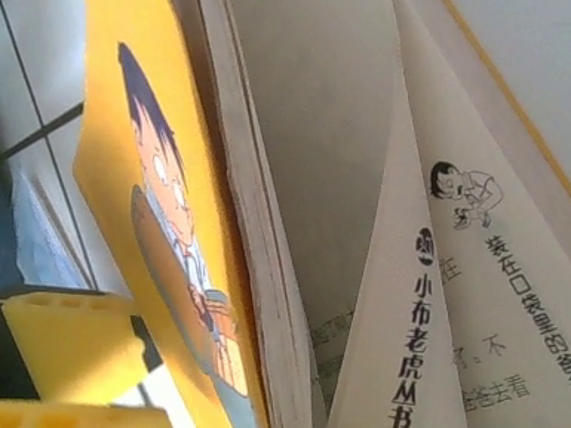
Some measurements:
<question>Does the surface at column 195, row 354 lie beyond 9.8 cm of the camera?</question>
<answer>yes</answer>
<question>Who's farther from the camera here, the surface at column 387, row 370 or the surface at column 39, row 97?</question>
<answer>the surface at column 39, row 97</answer>
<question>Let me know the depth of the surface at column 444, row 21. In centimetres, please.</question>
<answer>approx. 10.2 cm</answer>
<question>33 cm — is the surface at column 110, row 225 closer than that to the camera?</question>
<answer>yes</answer>
